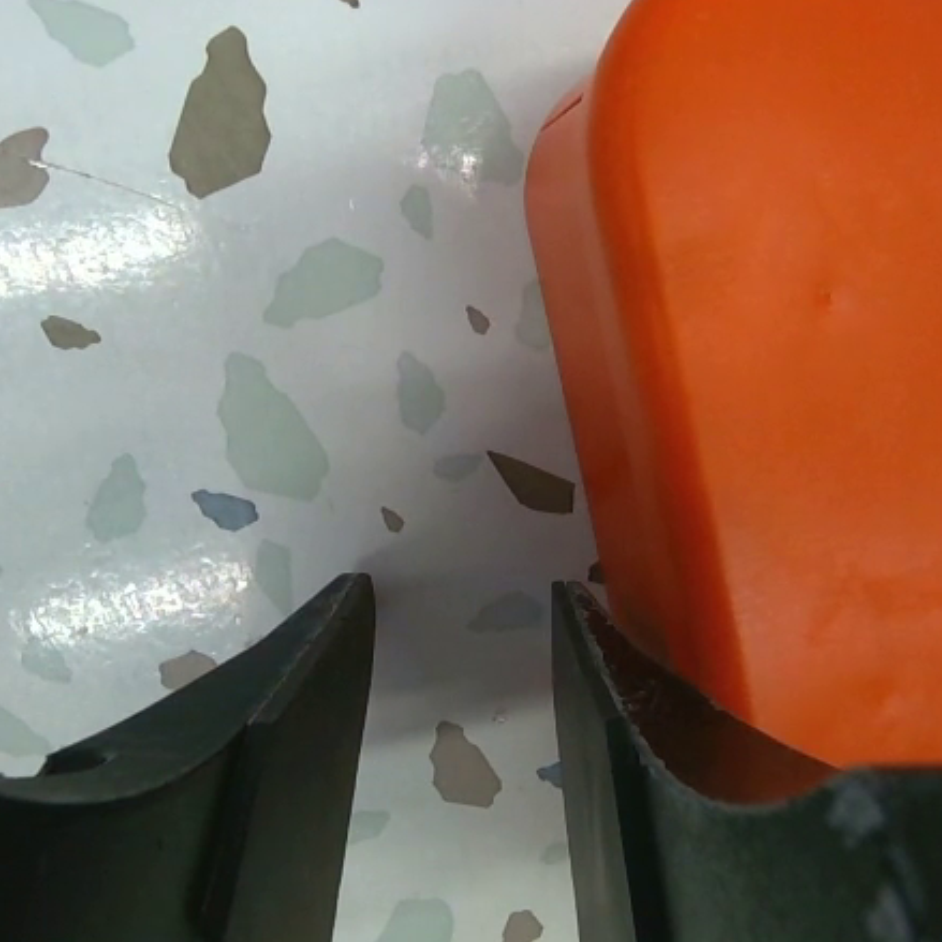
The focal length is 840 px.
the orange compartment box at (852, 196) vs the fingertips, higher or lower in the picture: higher
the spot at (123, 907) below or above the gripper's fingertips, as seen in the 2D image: below
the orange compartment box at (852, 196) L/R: right
